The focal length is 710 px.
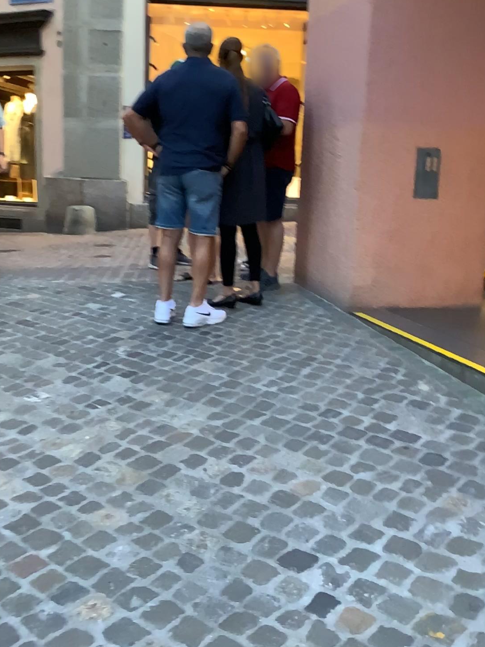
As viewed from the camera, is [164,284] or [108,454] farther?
[164,284]

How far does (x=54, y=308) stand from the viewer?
4559 millimetres

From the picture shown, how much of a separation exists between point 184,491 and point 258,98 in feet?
9.62

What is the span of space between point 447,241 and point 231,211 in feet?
4.54

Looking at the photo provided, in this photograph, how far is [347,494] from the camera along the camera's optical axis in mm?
2342

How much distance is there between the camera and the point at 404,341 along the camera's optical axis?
147 inches

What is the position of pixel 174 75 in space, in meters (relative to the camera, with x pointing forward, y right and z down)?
(3.95, -0.38, -1.40)

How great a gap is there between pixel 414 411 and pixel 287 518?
937 mm

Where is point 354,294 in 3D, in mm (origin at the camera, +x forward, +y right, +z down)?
(4451, 694, -179)

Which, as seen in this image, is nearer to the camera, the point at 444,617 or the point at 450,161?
the point at 444,617

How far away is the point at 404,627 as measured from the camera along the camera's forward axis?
1.76 m

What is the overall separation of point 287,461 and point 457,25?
306 cm

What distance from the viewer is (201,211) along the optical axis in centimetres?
436

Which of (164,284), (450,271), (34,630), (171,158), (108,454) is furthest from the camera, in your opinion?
(450,271)

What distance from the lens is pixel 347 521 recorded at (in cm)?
220

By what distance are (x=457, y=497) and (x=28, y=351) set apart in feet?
7.82

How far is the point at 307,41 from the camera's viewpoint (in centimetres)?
465

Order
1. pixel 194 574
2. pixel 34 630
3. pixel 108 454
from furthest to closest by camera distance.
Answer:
pixel 108 454 > pixel 194 574 > pixel 34 630

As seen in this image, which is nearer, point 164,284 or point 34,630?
point 34,630

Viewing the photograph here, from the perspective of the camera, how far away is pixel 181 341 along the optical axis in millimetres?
3844

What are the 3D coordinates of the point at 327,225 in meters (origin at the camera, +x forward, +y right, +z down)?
(4.70, 0.56, -0.65)

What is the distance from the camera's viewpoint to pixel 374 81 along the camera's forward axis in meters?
4.18

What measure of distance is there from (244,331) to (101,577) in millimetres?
2157
